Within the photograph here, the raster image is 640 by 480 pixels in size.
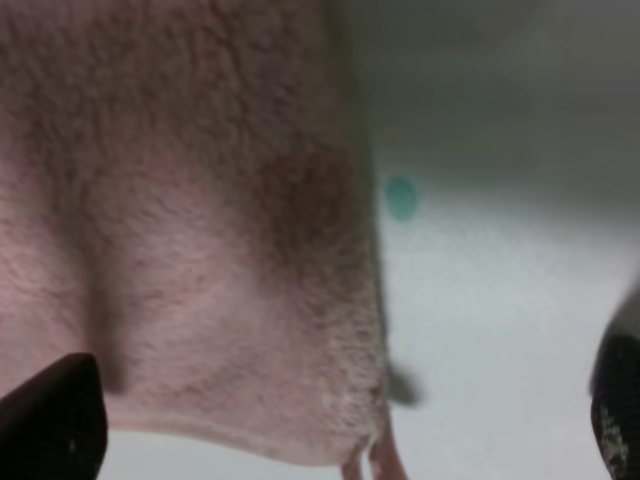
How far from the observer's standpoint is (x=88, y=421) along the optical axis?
0.12m

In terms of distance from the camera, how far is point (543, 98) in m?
0.10

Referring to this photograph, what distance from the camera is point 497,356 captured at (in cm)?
13.3

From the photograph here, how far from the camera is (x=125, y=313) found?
0.462 feet

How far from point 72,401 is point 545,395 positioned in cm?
9.8

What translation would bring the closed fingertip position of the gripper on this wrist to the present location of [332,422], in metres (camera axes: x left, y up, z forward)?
(0.002, -0.011, 0.018)

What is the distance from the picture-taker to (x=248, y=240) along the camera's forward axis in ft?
0.40

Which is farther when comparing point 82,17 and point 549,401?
point 549,401

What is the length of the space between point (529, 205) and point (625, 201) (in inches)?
0.63

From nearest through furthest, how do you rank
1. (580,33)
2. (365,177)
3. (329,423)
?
(580,33), (365,177), (329,423)

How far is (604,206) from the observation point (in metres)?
0.11

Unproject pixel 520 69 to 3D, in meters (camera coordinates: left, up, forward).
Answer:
(-0.032, 0.028, 0.099)

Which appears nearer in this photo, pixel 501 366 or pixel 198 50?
pixel 198 50

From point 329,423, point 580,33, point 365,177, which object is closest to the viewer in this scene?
point 580,33

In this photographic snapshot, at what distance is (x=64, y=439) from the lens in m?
0.11

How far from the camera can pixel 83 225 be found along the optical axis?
5.13 inches

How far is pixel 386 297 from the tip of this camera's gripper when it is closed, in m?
0.02

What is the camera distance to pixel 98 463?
0.12 m

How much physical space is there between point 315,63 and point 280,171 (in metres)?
0.02

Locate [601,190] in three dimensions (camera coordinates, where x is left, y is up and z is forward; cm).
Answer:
(-4.9, 0.9, 10.8)

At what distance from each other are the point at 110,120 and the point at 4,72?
21 millimetres

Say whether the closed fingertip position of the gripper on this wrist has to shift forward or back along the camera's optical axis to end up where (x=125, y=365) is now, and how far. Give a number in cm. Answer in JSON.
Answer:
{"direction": "forward", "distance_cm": 2.4}

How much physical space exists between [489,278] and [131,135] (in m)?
0.07

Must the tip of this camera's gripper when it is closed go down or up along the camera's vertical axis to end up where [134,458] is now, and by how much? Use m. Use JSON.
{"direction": "down", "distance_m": 0.032}

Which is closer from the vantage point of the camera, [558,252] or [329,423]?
[558,252]

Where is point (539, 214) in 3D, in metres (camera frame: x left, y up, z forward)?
(-0.040, 0.005, 0.113)

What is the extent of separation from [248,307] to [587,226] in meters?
0.07
